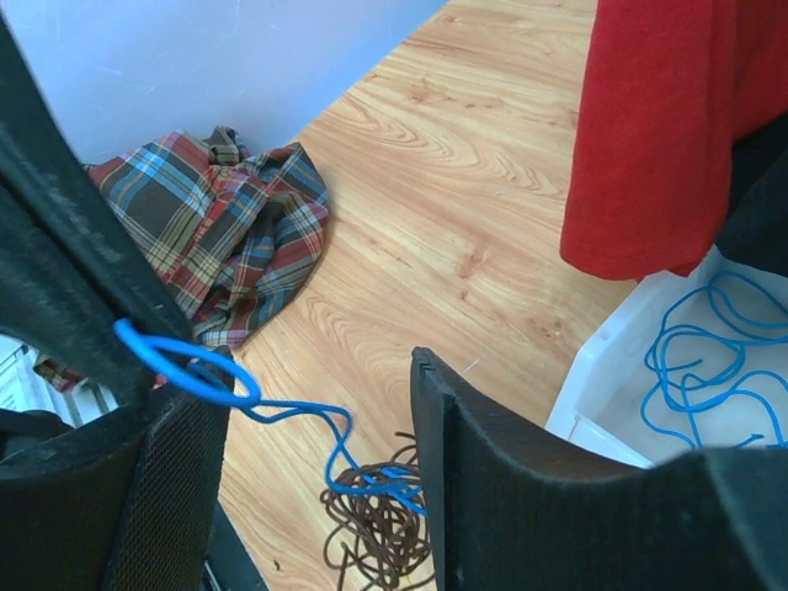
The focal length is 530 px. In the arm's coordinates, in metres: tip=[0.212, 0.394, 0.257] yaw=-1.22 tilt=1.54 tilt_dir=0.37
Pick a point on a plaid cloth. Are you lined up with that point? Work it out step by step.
Plaid cloth: pixel (222, 234)
Going straight down, the gripper lands at: (483, 549)
Error right in the image ≈ -0.179 m
Error up in the image ≈ 0.259 m
Image right, in the arm's axes = (cos(yaw), sin(yaw)) = (cos(-1.22), sin(-1.22)) = (0.344, -0.939)
Image up, in the arm's axes = (-sin(yaw), cos(yaw)) = (0.939, 0.344)
Move = error right · image right + error up · image up = -0.179 · (0.344, -0.939) + 0.259 · (0.939, 0.344) = (0.182, 0.257) m
Target = tip + move = (0.212, 0.394) + (0.182, 0.257) = (0.394, 0.651) m
Length of the move = √(0.182² + 0.257²) = 0.315 m
Lined up (within 0.02 m)? 0.315 ≥ 0.02, so no
